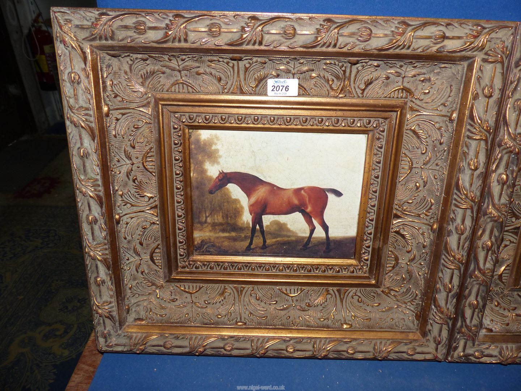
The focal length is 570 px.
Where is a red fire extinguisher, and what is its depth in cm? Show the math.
Pixel: (42, 54)
Endpoints: (36, 16), (49, 90)
Span in the image = sqrt((49 - 36)^2 + (90 - 16)^2) = 75 px
Actual span: about 41.1 cm
Distance = focal length * actual span / span in the image = 570 * 41.1 / 75 = 312.4 cm
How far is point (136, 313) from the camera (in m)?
1.086
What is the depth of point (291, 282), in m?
1.062
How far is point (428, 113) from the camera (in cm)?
95.2
